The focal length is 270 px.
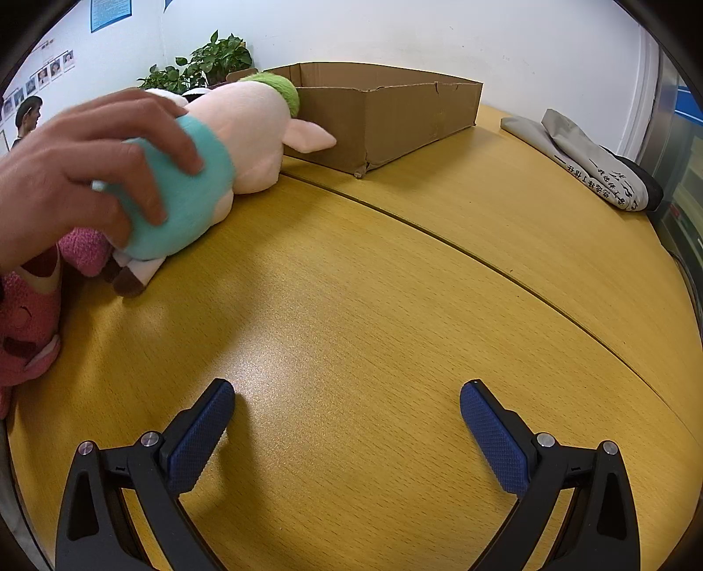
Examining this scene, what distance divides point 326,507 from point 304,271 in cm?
13.0

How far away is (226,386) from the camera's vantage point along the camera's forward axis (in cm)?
10.4

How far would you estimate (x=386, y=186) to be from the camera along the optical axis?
0.729ft

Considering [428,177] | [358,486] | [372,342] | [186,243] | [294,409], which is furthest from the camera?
[428,177]

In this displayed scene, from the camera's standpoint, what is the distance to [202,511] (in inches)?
3.22

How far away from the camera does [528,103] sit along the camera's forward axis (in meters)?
0.507

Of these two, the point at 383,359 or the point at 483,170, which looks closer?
the point at 383,359

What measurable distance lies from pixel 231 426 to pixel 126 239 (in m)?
0.126

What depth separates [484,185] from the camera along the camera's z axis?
9.25 inches

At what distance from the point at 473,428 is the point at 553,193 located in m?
0.318

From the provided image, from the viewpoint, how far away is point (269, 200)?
21.3 cm

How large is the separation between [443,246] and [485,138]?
1.036 feet

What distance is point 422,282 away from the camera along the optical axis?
0.521 ft

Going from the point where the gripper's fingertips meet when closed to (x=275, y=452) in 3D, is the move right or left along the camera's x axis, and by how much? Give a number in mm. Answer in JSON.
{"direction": "left", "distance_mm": 33}

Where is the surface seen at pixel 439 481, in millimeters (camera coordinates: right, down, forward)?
(40, 78, 94)

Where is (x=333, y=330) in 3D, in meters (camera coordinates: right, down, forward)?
(-0.008, 0.014, 0.141)

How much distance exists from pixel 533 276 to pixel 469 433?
0.411ft

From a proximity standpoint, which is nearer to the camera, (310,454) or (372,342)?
(310,454)

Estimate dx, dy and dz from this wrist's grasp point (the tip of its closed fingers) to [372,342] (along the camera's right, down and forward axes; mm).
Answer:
(11, -16, 6)

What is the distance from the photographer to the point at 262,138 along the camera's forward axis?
0.173m

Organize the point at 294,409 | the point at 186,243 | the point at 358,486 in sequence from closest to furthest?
the point at 358,486 < the point at 294,409 < the point at 186,243

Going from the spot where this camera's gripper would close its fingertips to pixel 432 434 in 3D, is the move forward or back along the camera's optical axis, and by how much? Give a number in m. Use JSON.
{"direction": "back", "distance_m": 0.022}

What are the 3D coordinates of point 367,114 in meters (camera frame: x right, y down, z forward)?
(0.016, -0.153, 0.181)

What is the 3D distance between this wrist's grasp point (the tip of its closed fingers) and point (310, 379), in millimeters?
19

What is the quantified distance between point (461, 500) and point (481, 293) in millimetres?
119

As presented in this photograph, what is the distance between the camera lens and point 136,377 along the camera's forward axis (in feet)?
0.393

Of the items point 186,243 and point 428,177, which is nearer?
point 186,243
